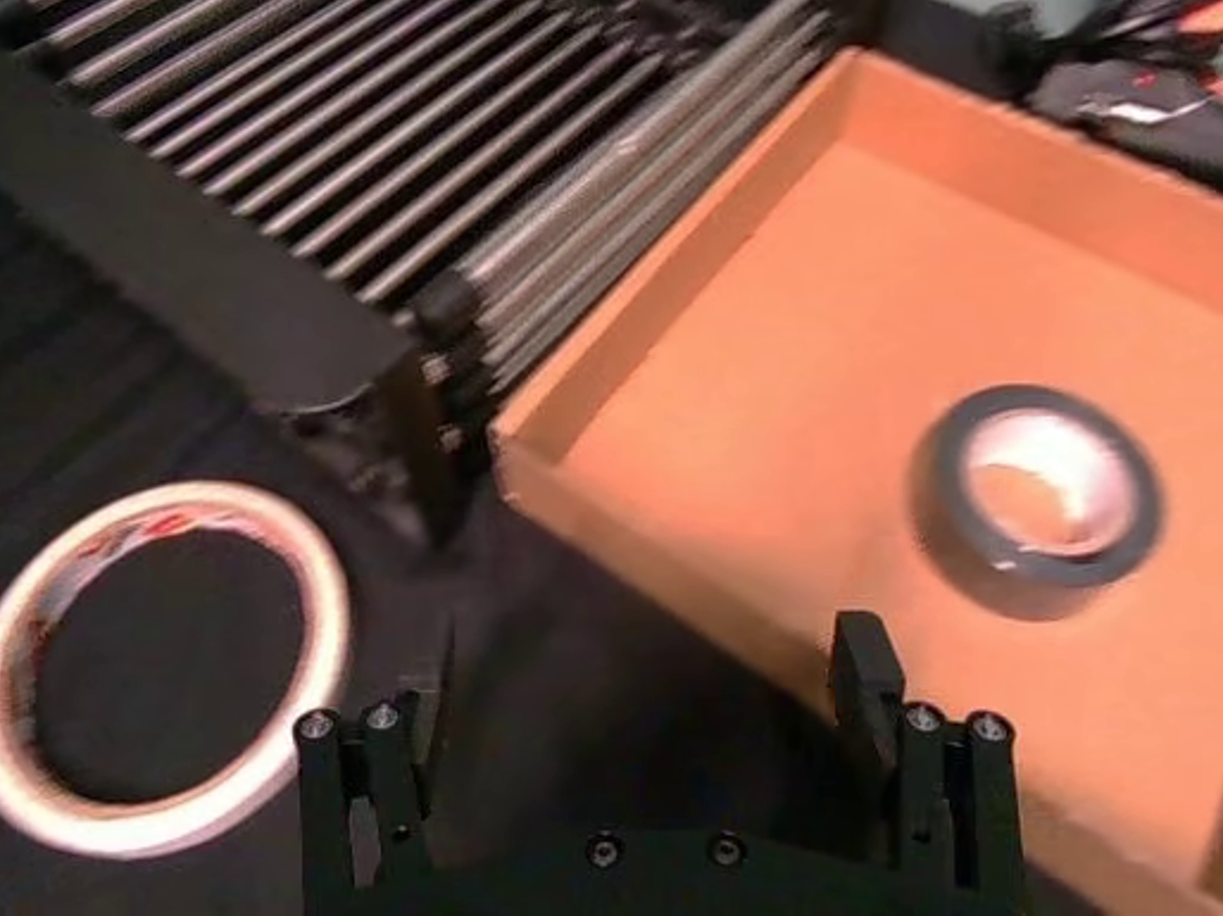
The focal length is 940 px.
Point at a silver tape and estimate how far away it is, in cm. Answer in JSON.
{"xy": [945, 491], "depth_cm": 24.4}
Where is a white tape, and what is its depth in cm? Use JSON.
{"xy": [317, 634], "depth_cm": 23.8}
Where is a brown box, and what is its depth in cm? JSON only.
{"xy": [798, 372], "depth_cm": 29.9}
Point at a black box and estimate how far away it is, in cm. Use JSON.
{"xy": [205, 251], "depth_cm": 21.3}
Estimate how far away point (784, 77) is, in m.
0.314
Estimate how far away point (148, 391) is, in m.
0.296
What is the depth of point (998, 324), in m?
0.311
